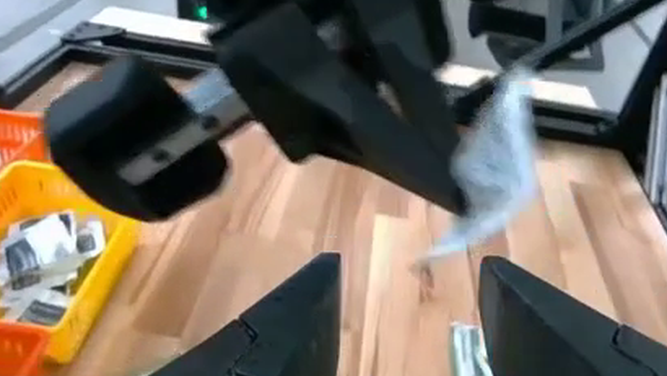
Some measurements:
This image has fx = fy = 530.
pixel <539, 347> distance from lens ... 7.6 centimetres.
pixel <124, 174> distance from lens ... 18.1 centimetres.
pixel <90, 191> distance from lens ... 17.6 centimetres.
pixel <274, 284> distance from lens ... 44.1 centimetres.
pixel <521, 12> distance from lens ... 195.2 centimetres.
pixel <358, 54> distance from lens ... 18.6 centimetres.
